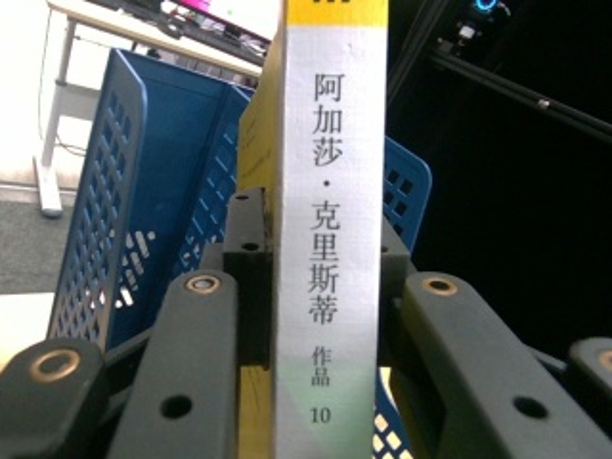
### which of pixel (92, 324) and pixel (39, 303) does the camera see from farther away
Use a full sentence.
Comparing pixel (92, 324) with pixel (39, 303), the object at greater depth is pixel (39, 303).

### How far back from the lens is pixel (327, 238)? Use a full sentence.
The estimated depth of pixel (327, 238) from the camera is 7.2 cm.

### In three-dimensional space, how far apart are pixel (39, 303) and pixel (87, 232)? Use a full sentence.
The distance of pixel (39, 303) from pixel (87, 232) is about 18.8 cm.

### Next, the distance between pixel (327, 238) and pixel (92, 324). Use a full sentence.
Pixel (327, 238) and pixel (92, 324) are 21.6 cm apart.

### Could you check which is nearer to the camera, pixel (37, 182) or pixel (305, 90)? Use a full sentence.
Of pixel (37, 182) and pixel (305, 90), the lower depth value goes to pixel (305, 90).

